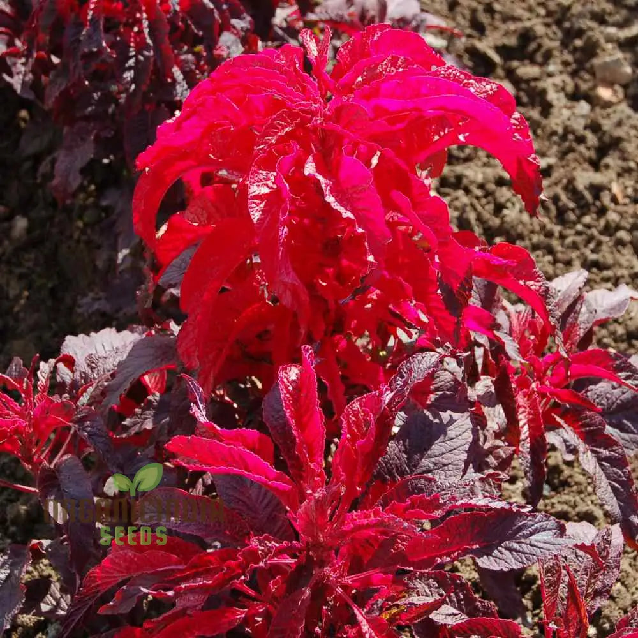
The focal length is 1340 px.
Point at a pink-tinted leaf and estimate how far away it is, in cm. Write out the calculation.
Pixel: (298, 421)
Opposite edges: (304, 346), (307, 489)
Span in the image = sqrt((307 - 304)^2 + (489 - 346)^2) = 143 px
Actual span ≈ 12.2 cm
Depth = focal length * actual span / span in the image = 1340 * 12.2 / 143 = 114.3 cm
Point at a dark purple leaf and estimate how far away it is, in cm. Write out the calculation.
Pixel: (71, 506)
Opposite edges: (59, 460), (87, 566)
Span in the image = sqrt((87 - 59)^2 + (566 - 460)^2) = 110 px
Actual span ≈ 10.3 cm
Depth = focal length * actual span / span in the image = 1340 * 10.3 / 110 = 125.5 cm
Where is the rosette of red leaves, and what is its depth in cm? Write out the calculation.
Pixel: (331, 210)
Opposite edges: (162, 283), (526, 124)
Span in the image = sqrt((526 - 162)^2 + (283 - 124)^2) = 397 px
Actual span ≈ 35.2 cm
Depth = focal length * actual span / span in the image = 1340 * 35.2 / 397 = 118.8 cm
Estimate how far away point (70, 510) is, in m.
1.25
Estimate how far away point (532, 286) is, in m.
1.25
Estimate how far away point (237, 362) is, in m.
1.32
